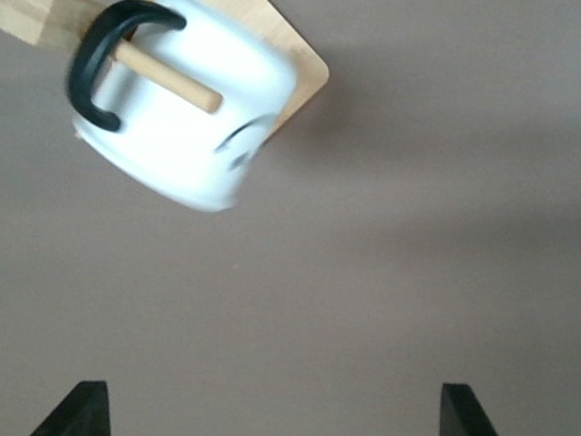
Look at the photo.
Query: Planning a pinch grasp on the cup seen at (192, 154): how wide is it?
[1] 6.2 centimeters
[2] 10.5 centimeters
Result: [2]
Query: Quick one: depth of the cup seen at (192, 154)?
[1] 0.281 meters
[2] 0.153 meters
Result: [1]
